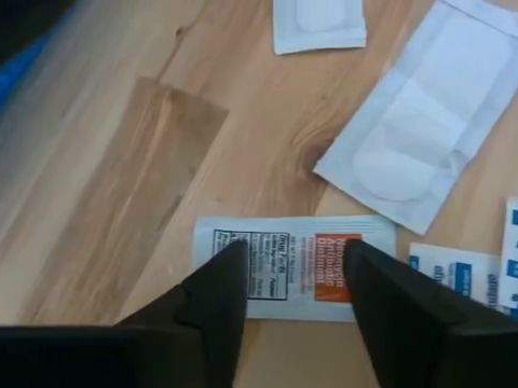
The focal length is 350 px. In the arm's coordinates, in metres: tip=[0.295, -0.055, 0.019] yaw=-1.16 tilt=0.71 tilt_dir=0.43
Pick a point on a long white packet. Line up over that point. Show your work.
Long white packet: pixel (298, 289)
Going straight down, the gripper lands at: (300, 258)
Offset right in the picture ~ -0.001 m
Offset up in the picture ~ -0.010 m
Picture right, in the arm's axes = (cos(yaw), sin(yaw)) = (cos(-1.16), sin(-1.16)) = (0.399, -0.917)
Picture up, in the arm's axes = (-sin(yaw), cos(yaw)) = (0.917, 0.399)
Move = offset right * picture right + offset up * picture up = -0.001 * (0.399, -0.917) + (-0.010) * (0.917, 0.399) = (-0.010, -0.003) m
Target = tip + move = (0.295, -0.055) + (-0.010, -0.003) = (0.285, -0.058) m
Distance to move = sqrt((-0.010)**2 + (-0.003)**2) = 0.010 m
Already lined up (within 0.02 m)? 0.010 < 0.02, so yes
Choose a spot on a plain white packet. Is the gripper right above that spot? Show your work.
Plain white packet: pixel (403, 150)
Going straight down, the gripper lands at: (300, 258)
Offset right in the picture ~ 0.032 m
Offset up in the picture ~ 0.030 m
Picture right, in the arm's axes = (cos(yaw), sin(yaw)) = (cos(-1.16), sin(-1.16)) = (0.399, -0.917)
Picture up, in the arm's axes = (-sin(yaw), cos(yaw)) = (0.917, 0.399)
Move = offset right * picture right + offset up * picture up = 0.032 * (0.399, -0.917) + 0.030 * (0.917, 0.399) = (0.040, -0.017) m
Target = tip + move = (0.295, -0.055) + (0.040, -0.017) = (0.335, -0.072) m
Distance to move = sqrt(0.040**2 + (-0.017)**2) = 0.043 m
Lined up (within 0.02 m)? 0.043 >= 0.02, so no
